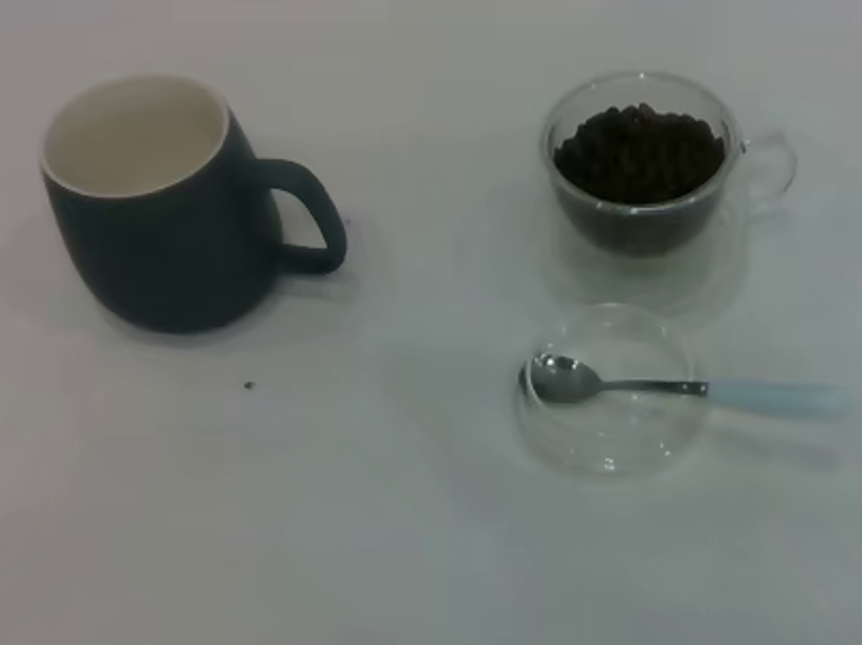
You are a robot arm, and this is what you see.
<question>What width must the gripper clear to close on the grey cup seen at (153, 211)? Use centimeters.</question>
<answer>9.2 centimeters or so.</answer>
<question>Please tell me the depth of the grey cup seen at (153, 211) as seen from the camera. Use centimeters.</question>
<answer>Maybe 53.2 centimeters.</answer>
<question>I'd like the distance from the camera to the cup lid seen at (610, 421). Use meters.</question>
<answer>Maybe 0.558 meters.</answer>
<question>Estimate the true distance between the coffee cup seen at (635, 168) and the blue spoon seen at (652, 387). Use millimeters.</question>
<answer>94 millimeters or so.</answer>
